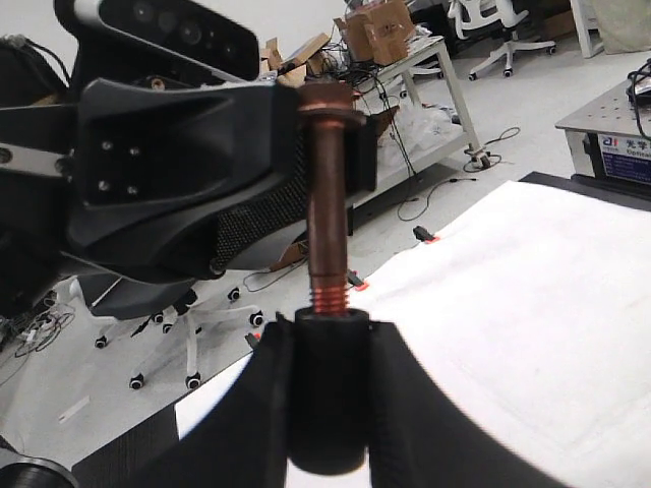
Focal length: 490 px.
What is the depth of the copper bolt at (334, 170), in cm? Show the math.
Physical size ~ 5.3 cm
Edge pixels: (329, 83), (343, 314)
Size in pixels = sqrt((343 - 329)**2 + (314 - 83)**2) = 231 px
Distance = focal length * physical size / size in pixels = 490 * 5.3 / 231 = 11.2 cm
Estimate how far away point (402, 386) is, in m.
0.091
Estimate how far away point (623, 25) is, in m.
2.911
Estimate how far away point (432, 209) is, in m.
2.418
